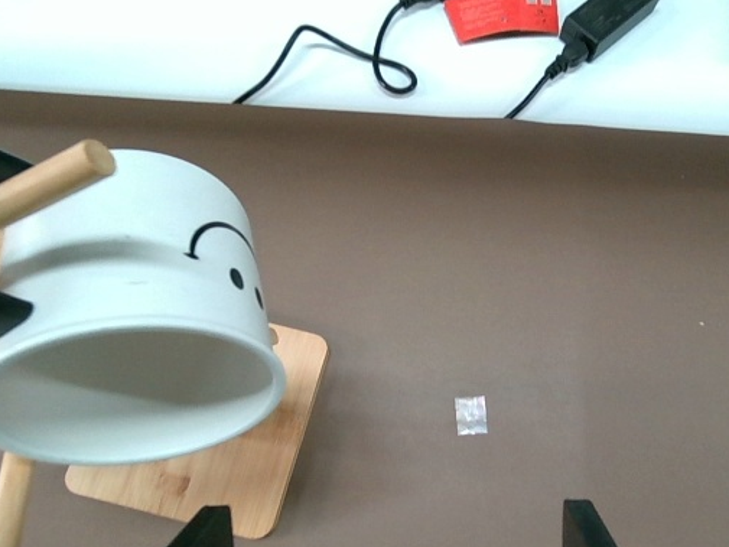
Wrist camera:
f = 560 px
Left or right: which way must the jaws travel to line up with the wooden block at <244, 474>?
left
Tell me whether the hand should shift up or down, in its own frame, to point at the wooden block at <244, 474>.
down
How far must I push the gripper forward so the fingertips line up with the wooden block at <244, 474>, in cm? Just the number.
25.3
